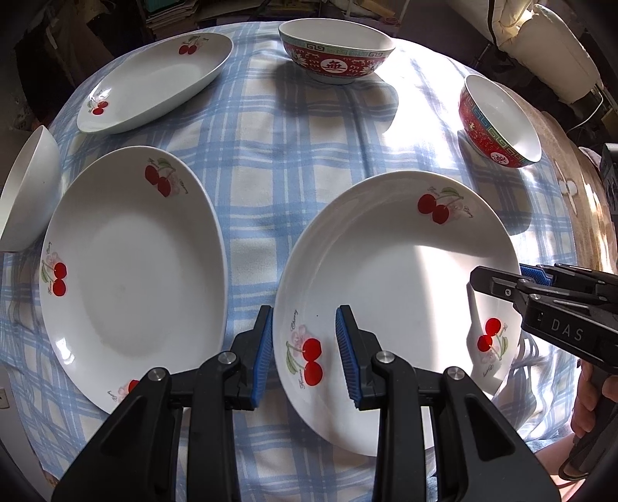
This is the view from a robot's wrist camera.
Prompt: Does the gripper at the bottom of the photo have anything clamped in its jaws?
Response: No, its jaws are apart, with the rim of a plate in the gap between them.

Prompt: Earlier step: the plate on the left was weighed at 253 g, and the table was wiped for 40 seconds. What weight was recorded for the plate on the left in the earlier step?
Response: The plate on the left was recorded at 253 g.

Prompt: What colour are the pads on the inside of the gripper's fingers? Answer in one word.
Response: Blue

Prompt: What's the camera's distance to the spot at (252, 377)? (in cm) Tell me briefly.
Response: It's 7.3 cm away.

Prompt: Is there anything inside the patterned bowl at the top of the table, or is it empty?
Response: It looks empty

